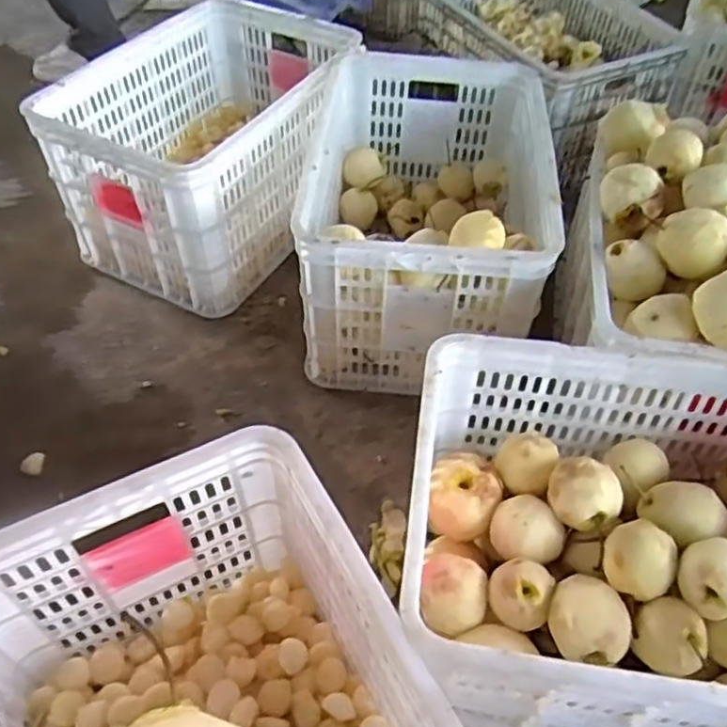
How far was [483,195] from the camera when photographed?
1276 mm

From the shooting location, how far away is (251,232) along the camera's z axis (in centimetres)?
116.1

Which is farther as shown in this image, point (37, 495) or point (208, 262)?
point (208, 262)

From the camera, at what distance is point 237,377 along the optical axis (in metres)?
1.065

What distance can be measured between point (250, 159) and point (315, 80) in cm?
17.9

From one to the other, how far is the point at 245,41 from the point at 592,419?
3.431ft

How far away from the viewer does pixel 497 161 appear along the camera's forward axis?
128.9 cm

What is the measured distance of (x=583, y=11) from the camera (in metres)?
1.538

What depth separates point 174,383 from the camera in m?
1.051

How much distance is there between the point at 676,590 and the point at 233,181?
0.820 metres

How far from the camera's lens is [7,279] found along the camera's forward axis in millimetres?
1225

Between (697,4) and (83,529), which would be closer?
(83,529)

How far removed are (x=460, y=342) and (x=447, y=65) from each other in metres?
0.666

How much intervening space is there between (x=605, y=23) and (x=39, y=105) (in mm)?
1185

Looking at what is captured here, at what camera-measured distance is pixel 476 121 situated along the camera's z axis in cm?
125.4

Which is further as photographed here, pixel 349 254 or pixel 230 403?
pixel 230 403

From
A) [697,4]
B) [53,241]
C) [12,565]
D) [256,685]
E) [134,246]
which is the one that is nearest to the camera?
[12,565]

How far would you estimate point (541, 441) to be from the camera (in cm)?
79.7

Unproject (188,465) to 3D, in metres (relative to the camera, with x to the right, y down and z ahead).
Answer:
(-0.168, 0.097, 0.659)

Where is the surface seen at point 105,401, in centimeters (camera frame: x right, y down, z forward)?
(-38.7, 5.6, 103.0)

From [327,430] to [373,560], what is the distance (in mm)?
208

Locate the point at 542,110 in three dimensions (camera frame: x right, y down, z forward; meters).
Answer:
(0.291, -0.412, 1.099)

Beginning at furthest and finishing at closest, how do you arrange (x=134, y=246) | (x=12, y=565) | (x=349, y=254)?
1. (x=134, y=246)
2. (x=349, y=254)
3. (x=12, y=565)
